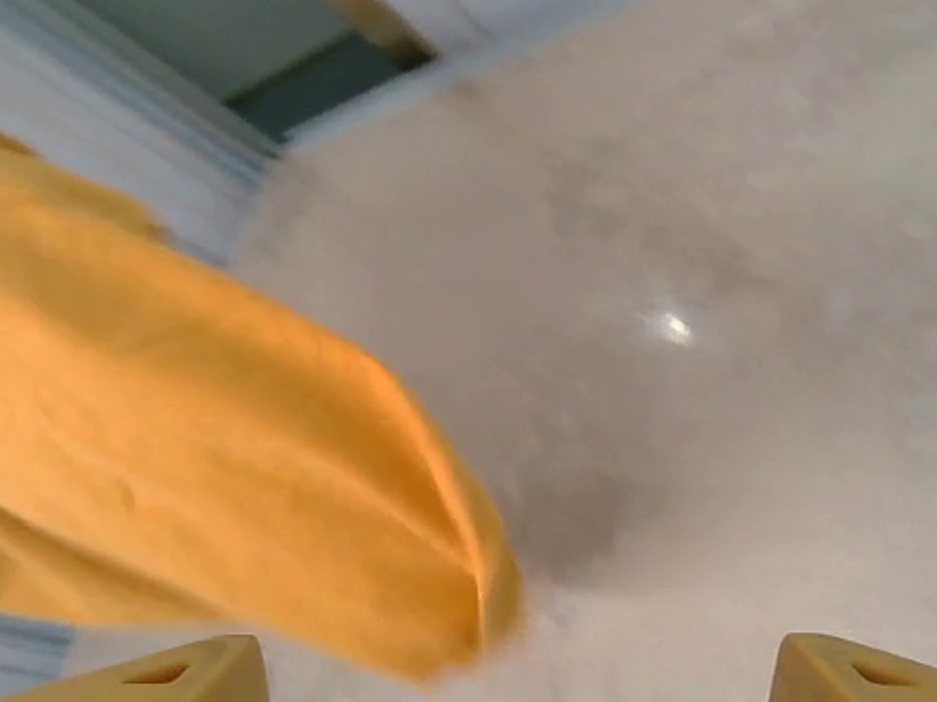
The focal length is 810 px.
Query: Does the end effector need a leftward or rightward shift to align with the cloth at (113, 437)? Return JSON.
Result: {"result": "left"}
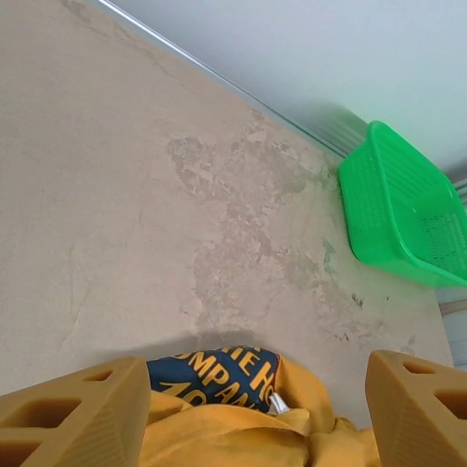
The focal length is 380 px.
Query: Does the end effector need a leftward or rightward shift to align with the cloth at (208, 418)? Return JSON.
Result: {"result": "left"}
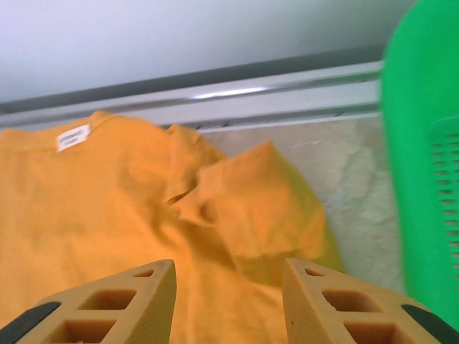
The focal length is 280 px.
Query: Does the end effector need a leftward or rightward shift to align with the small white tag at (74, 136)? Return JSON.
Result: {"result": "left"}
